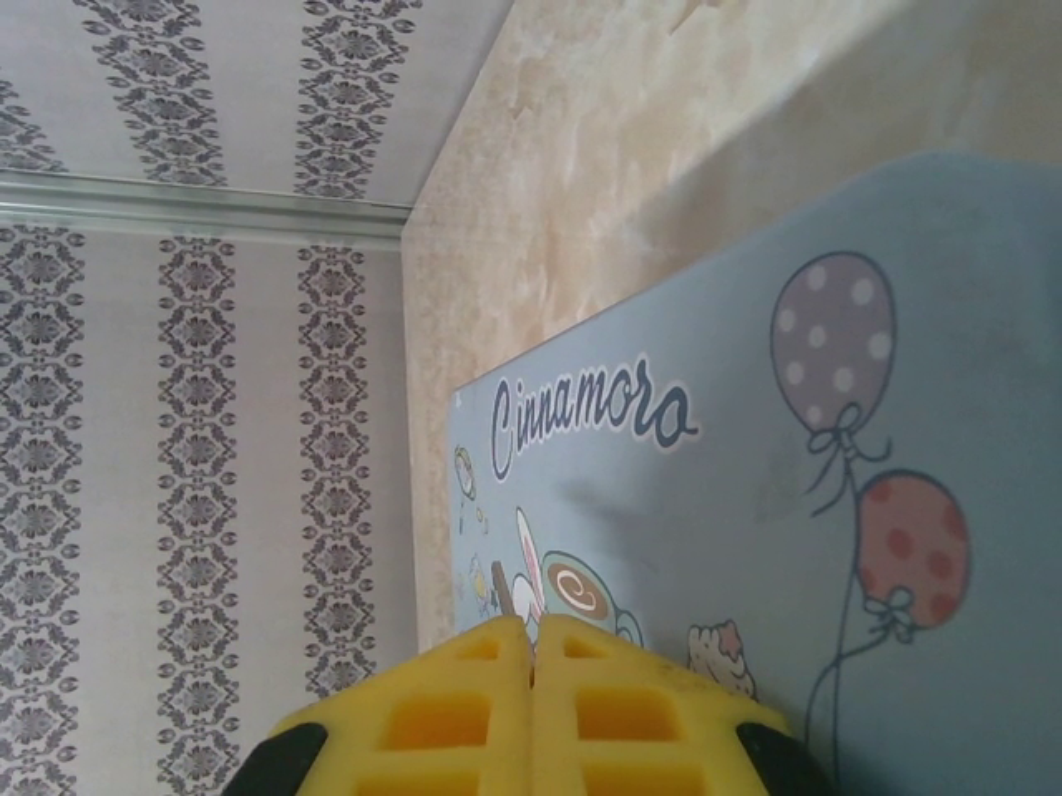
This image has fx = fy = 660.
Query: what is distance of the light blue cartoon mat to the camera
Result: 6.8 centimetres
